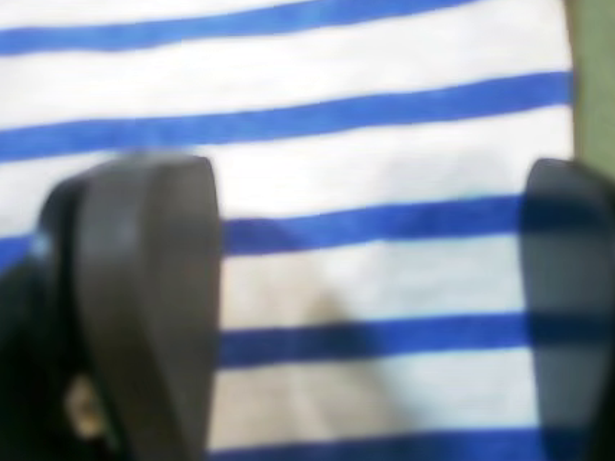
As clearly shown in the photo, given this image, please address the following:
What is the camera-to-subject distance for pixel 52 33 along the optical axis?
13.6 cm

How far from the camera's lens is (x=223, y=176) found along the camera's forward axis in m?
0.126

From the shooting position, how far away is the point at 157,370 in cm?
8.4

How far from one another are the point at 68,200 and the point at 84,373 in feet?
0.060

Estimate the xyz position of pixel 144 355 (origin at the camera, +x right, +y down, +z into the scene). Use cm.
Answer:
(-1.7, 1.3, 8.3)

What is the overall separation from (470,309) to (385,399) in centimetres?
1.9

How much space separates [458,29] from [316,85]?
0.024 metres

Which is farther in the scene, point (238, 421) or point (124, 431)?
point (238, 421)

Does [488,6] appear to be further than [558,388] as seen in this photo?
Yes

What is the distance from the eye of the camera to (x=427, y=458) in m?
0.114

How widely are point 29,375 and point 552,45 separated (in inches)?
3.40

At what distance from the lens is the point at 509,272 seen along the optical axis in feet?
0.379

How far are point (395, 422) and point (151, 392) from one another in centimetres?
4.3

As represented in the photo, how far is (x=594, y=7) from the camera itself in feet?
0.396

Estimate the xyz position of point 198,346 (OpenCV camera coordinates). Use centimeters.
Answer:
(-1.3, 1.4, 9.6)

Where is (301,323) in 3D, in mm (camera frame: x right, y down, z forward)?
(-1, 14, 120)

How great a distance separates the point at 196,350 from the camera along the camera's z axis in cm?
9.5

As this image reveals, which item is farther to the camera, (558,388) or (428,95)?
(428,95)

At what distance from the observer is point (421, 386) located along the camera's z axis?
11.5cm

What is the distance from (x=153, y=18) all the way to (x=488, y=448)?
8.7 cm

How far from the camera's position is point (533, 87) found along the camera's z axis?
0.118 m
